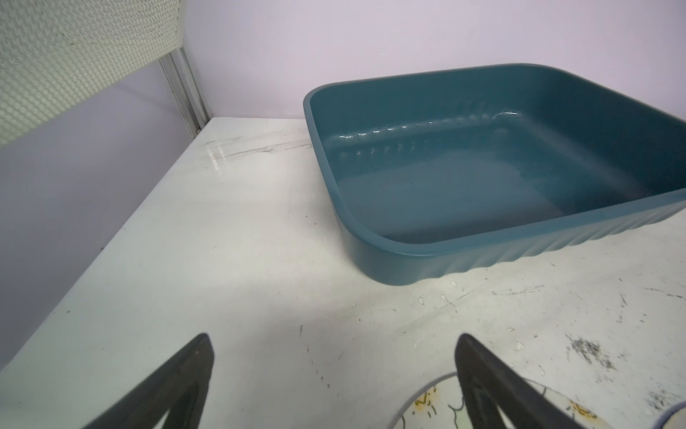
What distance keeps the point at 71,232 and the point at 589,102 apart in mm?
560

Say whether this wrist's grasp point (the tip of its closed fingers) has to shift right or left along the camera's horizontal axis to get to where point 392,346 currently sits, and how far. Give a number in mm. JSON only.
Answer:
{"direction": "right", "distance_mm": 37}

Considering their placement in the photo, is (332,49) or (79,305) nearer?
(79,305)

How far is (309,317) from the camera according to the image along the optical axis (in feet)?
0.59

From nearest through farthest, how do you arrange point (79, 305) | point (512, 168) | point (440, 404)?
point (440, 404) < point (79, 305) < point (512, 168)

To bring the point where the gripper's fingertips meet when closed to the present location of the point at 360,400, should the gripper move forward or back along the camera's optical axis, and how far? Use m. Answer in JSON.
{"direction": "forward", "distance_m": 0.051}

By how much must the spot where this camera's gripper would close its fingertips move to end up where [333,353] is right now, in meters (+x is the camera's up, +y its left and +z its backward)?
(-0.040, 0.004, -0.069)

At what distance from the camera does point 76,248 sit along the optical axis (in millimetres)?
219

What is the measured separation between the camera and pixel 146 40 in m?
0.17

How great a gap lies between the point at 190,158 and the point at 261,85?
0.15 m

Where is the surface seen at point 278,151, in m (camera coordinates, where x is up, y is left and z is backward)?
(0.077, 0.082, -0.328)

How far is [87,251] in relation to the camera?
0.23 metres

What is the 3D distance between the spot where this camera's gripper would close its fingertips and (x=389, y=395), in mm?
83

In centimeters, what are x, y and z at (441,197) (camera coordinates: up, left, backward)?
(1.4, -11.0, -25.6)

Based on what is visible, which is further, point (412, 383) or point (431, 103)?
point (431, 103)

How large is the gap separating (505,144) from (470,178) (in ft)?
0.31

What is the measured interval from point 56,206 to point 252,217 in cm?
16.4

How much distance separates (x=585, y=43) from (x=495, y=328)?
391 millimetres

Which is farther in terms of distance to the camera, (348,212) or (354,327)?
(354,327)

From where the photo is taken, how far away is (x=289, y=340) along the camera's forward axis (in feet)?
0.56

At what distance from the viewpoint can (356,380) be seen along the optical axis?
0.15 meters

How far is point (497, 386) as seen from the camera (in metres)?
0.07

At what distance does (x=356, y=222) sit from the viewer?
149mm

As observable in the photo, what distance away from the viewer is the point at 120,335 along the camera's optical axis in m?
0.17

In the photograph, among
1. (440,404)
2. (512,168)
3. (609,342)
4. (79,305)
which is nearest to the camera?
(440,404)

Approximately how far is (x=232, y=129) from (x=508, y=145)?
0.39m

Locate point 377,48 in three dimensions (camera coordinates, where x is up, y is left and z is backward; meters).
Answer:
(0.215, -0.055, -0.339)
